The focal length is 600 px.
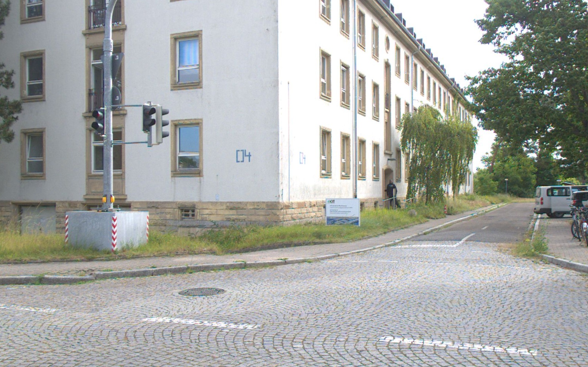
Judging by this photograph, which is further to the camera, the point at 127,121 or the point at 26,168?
the point at 26,168

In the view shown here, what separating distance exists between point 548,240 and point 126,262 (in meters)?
12.8

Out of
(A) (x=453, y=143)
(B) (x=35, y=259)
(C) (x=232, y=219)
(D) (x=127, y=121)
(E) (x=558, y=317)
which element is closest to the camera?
(E) (x=558, y=317)

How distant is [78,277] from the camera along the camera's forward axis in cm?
1206

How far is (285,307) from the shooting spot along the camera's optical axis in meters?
8.04

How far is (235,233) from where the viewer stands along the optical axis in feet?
70.4

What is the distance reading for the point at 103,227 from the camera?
13993 mm

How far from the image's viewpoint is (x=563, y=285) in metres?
10.00

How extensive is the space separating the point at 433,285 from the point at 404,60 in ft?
117

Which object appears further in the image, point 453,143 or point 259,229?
point 453,143

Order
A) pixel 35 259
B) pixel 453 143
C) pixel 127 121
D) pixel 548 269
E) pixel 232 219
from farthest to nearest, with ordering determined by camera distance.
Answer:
pixel 453 143, pixel 127 121, pixel 232 219, pixel 35 259, pixel 548 269

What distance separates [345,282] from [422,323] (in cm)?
326

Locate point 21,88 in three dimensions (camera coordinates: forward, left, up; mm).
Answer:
(28115, 12792, 4262)

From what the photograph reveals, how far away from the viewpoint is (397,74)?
41271mm

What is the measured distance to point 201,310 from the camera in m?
8.01

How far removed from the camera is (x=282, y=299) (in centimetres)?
877

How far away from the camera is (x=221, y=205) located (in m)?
24.0

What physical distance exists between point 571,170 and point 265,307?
23914mm

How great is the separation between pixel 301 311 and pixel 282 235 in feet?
39.8

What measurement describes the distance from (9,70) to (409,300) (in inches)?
1025

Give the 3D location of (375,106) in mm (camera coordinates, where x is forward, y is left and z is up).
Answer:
(36613, -5023, 4537)

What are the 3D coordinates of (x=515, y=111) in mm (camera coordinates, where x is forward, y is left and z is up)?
(28179, -10504, 3249)

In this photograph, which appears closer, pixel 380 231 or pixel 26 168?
pixel 380 231
